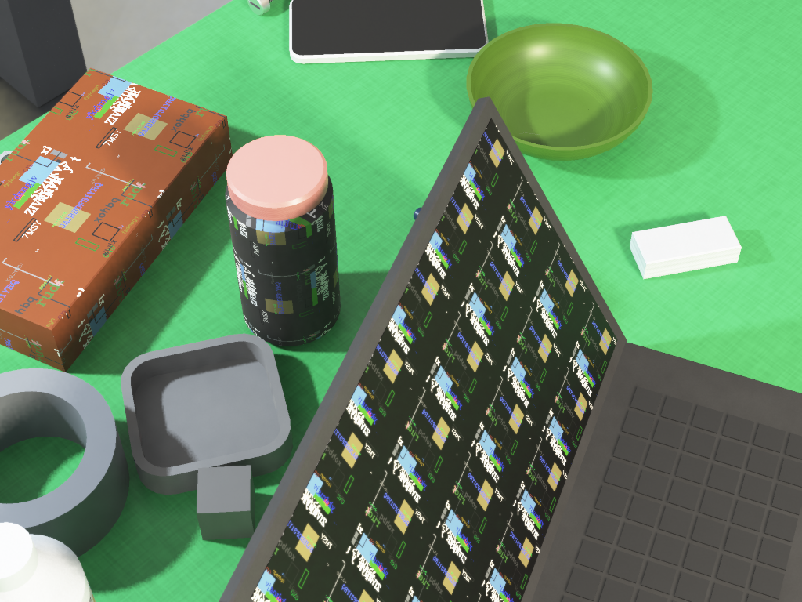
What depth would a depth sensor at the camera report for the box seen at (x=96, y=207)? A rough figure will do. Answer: Roughly 92 centimetres.
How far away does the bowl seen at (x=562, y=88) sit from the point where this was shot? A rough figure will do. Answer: Roughly 105 centimetres.
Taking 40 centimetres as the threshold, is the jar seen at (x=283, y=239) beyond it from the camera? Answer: Yes.
